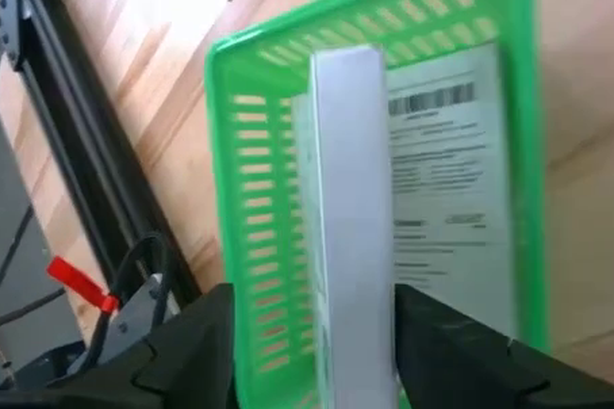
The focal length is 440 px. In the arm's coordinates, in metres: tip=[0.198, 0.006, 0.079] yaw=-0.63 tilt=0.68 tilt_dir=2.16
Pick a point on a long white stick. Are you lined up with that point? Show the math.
Long white stick: at (350, 249)
Spot straight below the gripper: (408, 260)
Gap right in the image ≈ 0.015 m (measured parallel to the ground, though from here the point appears left of the landing spot)
Gap up in the image ≈ 0.016 m
Image right, in the arm's axes = (cos(yaw), sin(yaw)) = (cos(-0.63), sin(-0.63)) = (0.808, -0.589)
Image up, in the arm's axes = (-sin(yaw), cos(yaw)) = (0.589, 0.808)
Move = gap right × image right + gap up × image up = 0.015 × (0.808, -0.589) + 0.016 × (0.589, 0.808) = (0.022, 0.004) m
Target = tip + move = (0.198, 0.006) + (0.022, 0.004) = (0.220, 0.010) m
Distance to move = √(0.022² + 0.004²) = 0.022 m
Lined up (within 0.02 m)? 0.022 ≥ 0.02, so no
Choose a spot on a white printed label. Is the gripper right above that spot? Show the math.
White printed label: at (444, 182)
Spot straight below the gripper: (408, 260)
Gap right in the image ≈ 0.012 m
Gap up in the image ≈ 0.028 m
Image right, in the arm's axes = (cos(yaw), sin(yaw)) = (cos(-0.63), sin(-0.63)) = (0.808, -0.589)
Image up, in the arm's axes = (-sin(yaw), cos(yaw)) = (0.589, 0.808)
Move = gap right × image right + gap up × image up = 0.012 × (0.808, -0.589) + 0.028 × (0.589, 0.808) = (0.026, 0.016) m
Target = tip + move = (0.198, 0.006) + (0.026, 0.016) = (0.224, 0.022) m
Distance to move = √(0.026² + 0.016²) = 0.031 m
Lined up (within 0.02 m)? 0.031 ≥ 0.02, so no
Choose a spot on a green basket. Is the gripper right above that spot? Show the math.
Green basket: at (271, 222)
Spot straight below the gripper: (408, 260)
Gap right in the image ≈ -0.058 m
Gap up in the image ≈ 0.010 m
Image right, in the arm's axes = (cos(yaw), sin(yaw)) = (cos(-0.63), sin(-0.63)) = (0.808, -0.589)
Image up, in the arm's axes = (-sin(yaw), cos(yaw)) = (0.589, 0.808)
Move = gap right × image right + gap up × image up = -0.058 × (0.808, -0.589) + 0.010 × (0.589, 0.808) = (-0.041, 0.042) m
Target = tip + move = (0.198, 0.006) + (-0.041, 0.042) = (0.157, 0.048) m
Distance to move = √((-0.041)² + 0.042²) = 0.059 m
Lined up (within 0.02 m)? 0.059 ≥ 0.02, so no
